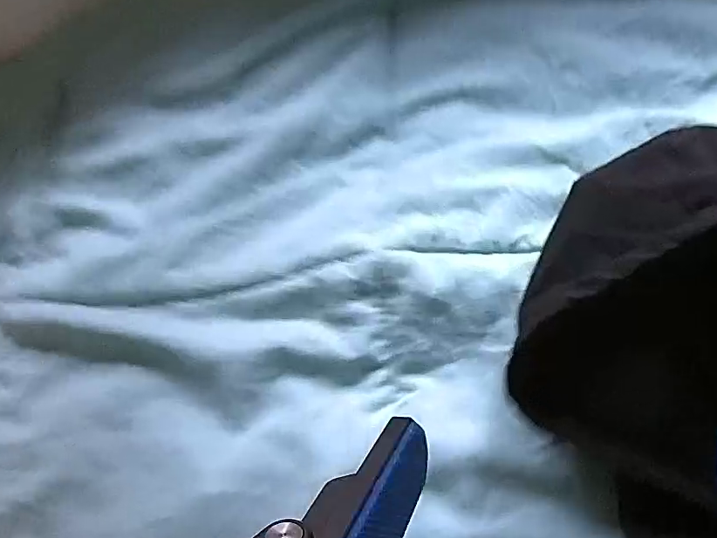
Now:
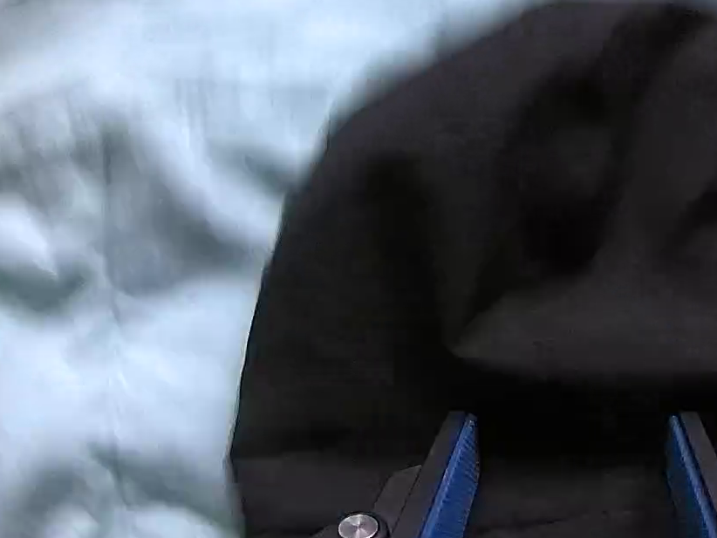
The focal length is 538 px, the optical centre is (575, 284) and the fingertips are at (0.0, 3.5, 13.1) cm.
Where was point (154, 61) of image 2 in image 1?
[396, 226]
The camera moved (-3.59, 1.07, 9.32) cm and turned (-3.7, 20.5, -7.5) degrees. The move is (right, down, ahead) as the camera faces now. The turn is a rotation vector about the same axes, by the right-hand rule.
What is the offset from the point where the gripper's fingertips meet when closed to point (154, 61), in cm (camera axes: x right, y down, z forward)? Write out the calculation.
Same point in image 1: (396, 226)
Lens distortion: too large to triangulate
Estimated depth ≈ 12.7 cm
Right of the camera ≈ -14.1 cm
Down from the camera ≈ -7.5 cm
Offset = (right, down, depth) - fingertips = (-14.1, -7.5, 12.7) - (0.0, 3.5, 13.1) = (-14.1, -11.0, -0.4) cm
Between the fingers? no
